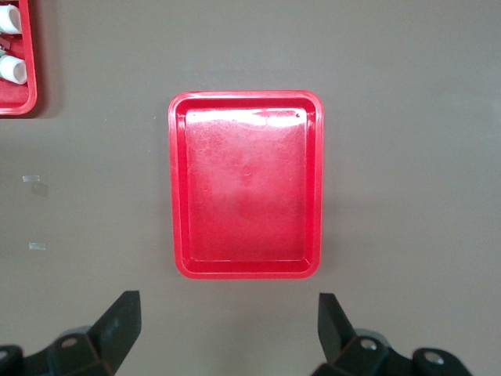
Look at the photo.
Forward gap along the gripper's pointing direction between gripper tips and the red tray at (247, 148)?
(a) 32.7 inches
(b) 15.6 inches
b

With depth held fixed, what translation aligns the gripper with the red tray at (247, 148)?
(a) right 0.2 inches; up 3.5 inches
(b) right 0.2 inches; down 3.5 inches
a

